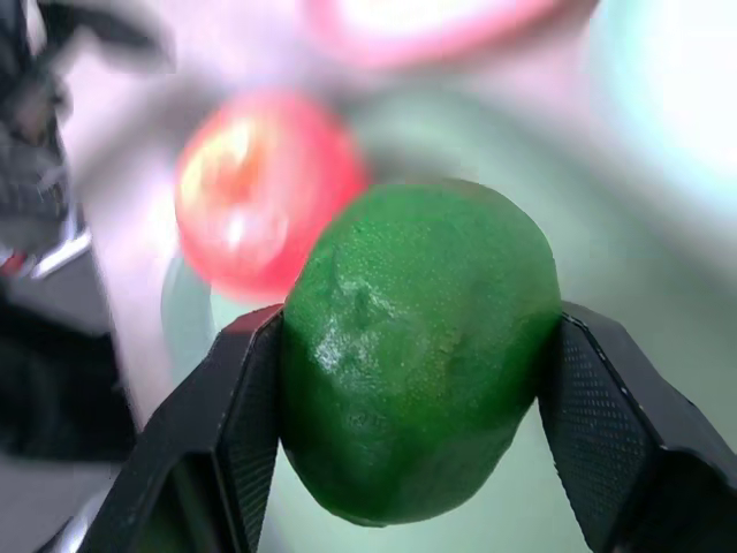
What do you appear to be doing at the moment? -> I appear to be picking up or placing a green fruit over a pale green plate-like surface.
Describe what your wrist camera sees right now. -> A green fruit, possibly a mango or lime, is held between two black gripper fingers, with a blurry red round fruit, a pale green plate-like surface and a pinkish tabletop behind it.
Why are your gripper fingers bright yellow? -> They aren't yellow; they're black.
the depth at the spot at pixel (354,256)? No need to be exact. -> approx. 8 cm
